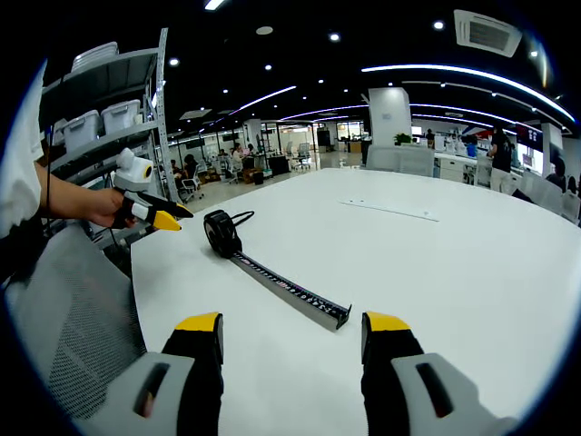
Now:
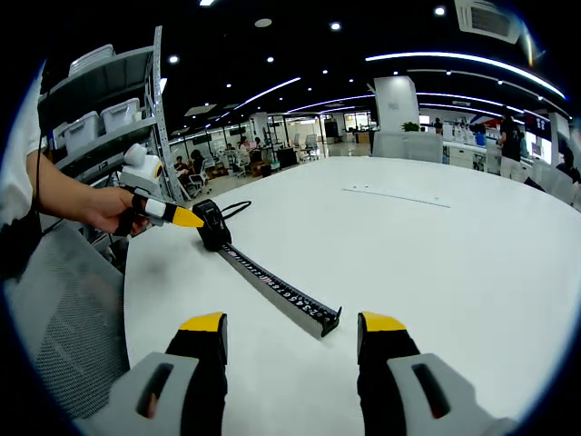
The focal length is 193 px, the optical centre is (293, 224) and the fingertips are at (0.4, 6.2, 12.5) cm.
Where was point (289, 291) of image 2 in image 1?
[304, 293]
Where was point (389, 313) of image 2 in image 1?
[392, 314]
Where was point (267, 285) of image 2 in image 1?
[284, 289]
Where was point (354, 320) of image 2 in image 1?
[359, 319]
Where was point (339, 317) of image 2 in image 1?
[349, 314]
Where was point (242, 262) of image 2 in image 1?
[257, 270]
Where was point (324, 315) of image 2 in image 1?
[337, 312]
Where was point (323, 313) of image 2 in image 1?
[336, 311]
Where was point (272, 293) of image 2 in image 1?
[290, 296]
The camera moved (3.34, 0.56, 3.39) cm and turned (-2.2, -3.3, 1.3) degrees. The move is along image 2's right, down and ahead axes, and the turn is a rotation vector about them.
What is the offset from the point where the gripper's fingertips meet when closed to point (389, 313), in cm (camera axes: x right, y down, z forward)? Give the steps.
In image 1: (392, 314)
Lens distortion: too large to triangulate
Depth by eye ~ 15.6 cm
Right of the camera ~ 9.4 cm
Down from the camera ~ 8.7 cm
From the fingertips = (right, down, depth) - fingertips = (9.4, 8.7, 15.6) - (0.4, 6.2, 12.5) = (9.0, 2.5, 3.1) cm
Would the fingertips close on that exact spot? no
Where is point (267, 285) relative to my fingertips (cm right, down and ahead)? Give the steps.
In image 1: (284, 289)
Lens distortion: small
Without the rotation = (284, 289) rotated by (2.2, 3.3, -1.3) degrees = (297, 281)
Parallax in x = 297 - 267 = 30 px
Pixels from centre = 297 - 293 = 4 px
Depth = (focal length * move right - pixels from centre * move ahead) / parallax = (193 * 3.34 - 4 * 3.39) / 30 = (644.62 - 13.56) / 30 = 631.06 / 30 = 21.0 cm
Right of the camera ~ -3.0 cm
Down from the camera ~ 6.9 cm
From the fingertips = (right, down, depth) - fingertips = (-3.0, 6.9, 21.0) - (0.4, 6.2, 12.5) = (-3.4, 0.7, 8.5) cm
Would the fingertips close on that exact spot? no
